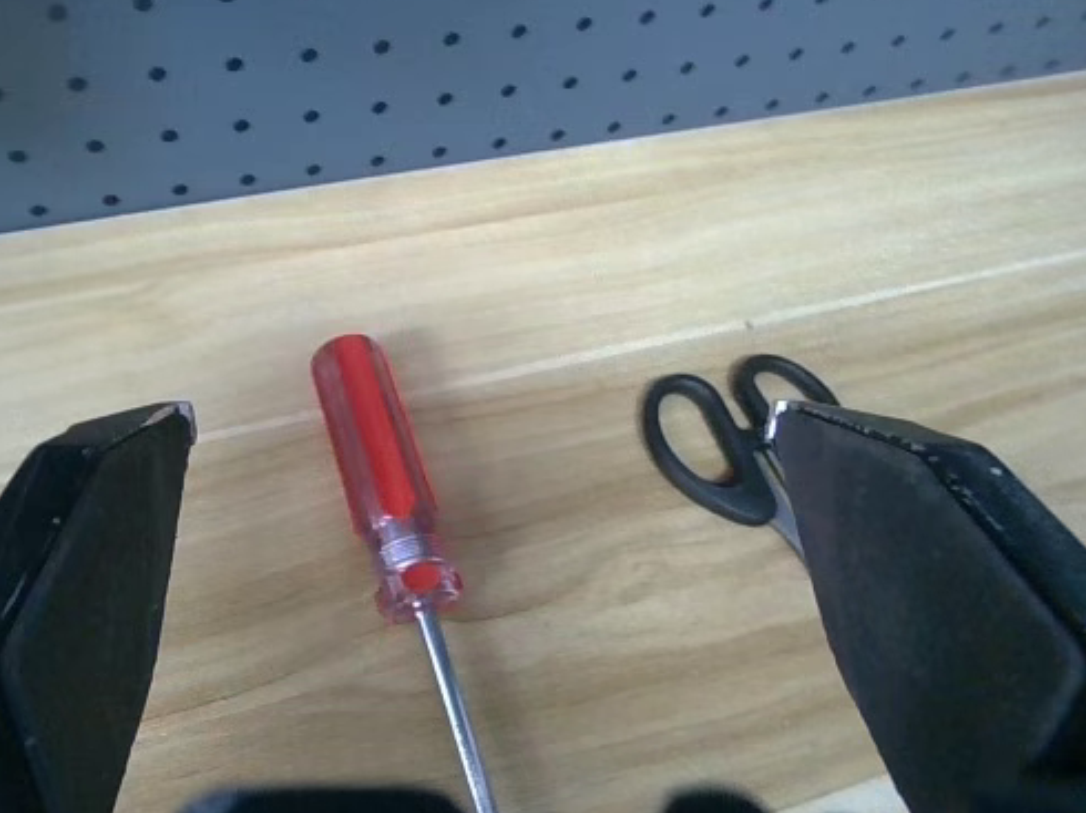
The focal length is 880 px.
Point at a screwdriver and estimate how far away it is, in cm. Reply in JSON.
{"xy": [366, 422], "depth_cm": 24.5}
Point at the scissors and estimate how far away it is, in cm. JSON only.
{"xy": [752, 497], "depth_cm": 25.0}
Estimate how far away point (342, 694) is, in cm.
21.7
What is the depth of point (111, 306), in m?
0.29
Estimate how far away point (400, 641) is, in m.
0.23
